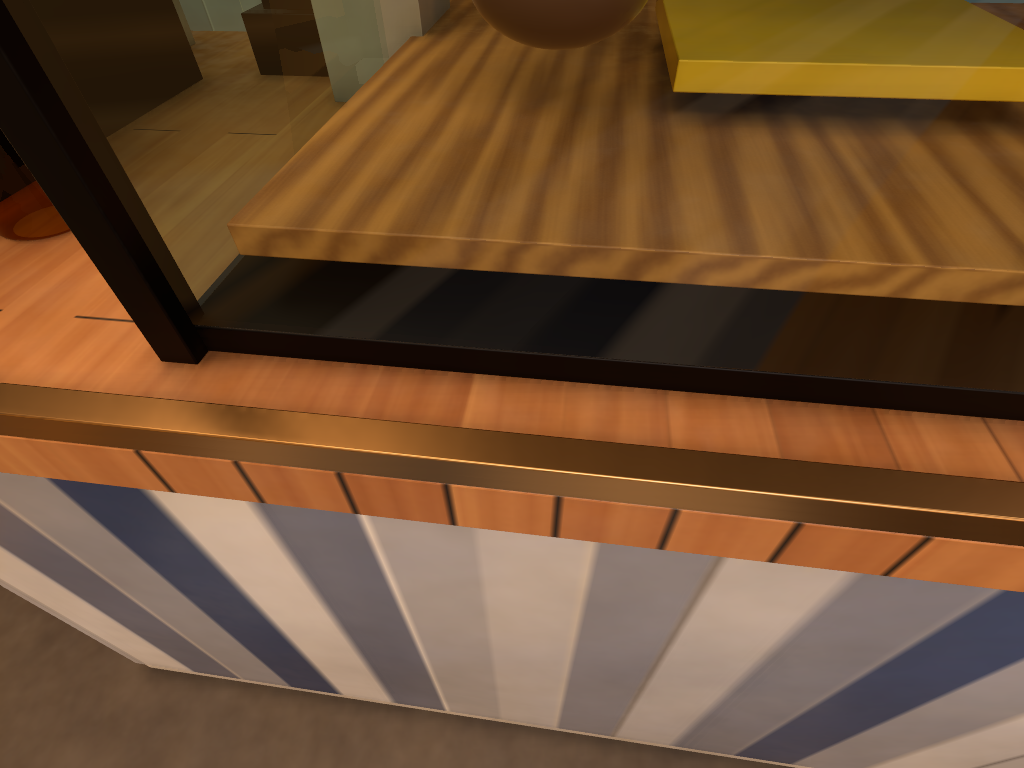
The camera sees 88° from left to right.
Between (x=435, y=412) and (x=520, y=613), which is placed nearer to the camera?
(x=435, y=412)

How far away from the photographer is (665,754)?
113.6 cm

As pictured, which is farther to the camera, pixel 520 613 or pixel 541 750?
pixel 541 750

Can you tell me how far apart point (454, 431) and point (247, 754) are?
1.223 meters

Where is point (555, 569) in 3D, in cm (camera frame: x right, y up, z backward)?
(4.7, -20.2, -57.3)

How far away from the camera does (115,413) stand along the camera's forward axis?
38.4 cm

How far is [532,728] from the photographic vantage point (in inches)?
46.17

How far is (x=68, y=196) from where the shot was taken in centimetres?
35.0

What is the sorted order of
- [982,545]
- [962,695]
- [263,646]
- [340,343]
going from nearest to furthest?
[982,545], [340,343], [962,695], [263,646]

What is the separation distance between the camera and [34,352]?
476 mm

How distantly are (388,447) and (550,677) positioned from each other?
2.253 feet

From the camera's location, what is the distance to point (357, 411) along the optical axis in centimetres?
42.2

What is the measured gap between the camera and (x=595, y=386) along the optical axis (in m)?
0.436

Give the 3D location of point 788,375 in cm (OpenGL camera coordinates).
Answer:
(21.1, 0.6, -40.2)

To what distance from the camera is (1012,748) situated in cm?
80.8

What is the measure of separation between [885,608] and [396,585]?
54.3cm

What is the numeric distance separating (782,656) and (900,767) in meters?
0.616

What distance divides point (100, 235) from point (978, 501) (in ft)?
1.982

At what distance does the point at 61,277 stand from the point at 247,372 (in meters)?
0.288

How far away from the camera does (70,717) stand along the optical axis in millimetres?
1202

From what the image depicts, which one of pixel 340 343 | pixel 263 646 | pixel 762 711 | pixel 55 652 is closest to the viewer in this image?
pixel 340 343

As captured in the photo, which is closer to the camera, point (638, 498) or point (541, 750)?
point (638, 498)

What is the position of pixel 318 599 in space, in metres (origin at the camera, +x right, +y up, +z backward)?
(-0.274, -0.305, -0.745)
